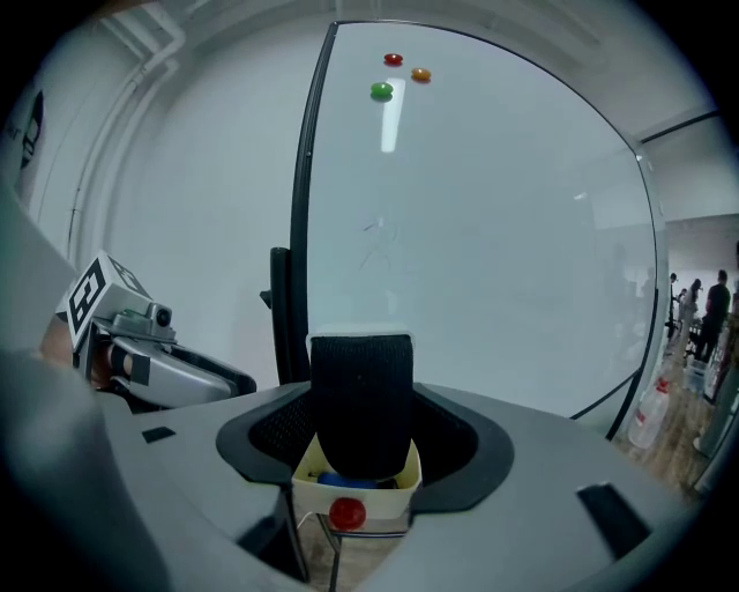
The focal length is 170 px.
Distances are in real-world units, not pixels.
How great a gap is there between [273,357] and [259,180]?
0.755ft

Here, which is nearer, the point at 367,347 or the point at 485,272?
the point at 367,347

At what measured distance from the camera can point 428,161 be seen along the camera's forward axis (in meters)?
0.166

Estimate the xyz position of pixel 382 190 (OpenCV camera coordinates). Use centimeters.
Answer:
(1.6, -11.5, 17.2)

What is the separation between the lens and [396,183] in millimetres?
170

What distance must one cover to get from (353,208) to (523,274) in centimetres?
22.1

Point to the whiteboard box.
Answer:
(387, 491)

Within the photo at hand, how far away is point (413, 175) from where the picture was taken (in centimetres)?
16.8

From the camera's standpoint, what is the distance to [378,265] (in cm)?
18.0

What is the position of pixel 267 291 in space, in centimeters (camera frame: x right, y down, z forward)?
(-11.6, -0.5, 18.5)

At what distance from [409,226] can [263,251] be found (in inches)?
6.74

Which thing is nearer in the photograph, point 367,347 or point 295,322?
point 367,347

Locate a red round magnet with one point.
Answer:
(348, 512)

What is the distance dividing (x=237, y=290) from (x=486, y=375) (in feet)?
1.123

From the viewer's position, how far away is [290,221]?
18.0 centimetres

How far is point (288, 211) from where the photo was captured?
184 mm

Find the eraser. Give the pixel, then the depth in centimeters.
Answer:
[360, 383], 8.7 centimeters

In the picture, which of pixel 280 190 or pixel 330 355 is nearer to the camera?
pixel 330 355

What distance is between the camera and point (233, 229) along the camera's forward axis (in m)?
0.188

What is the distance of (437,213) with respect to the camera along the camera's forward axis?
0.173 metres
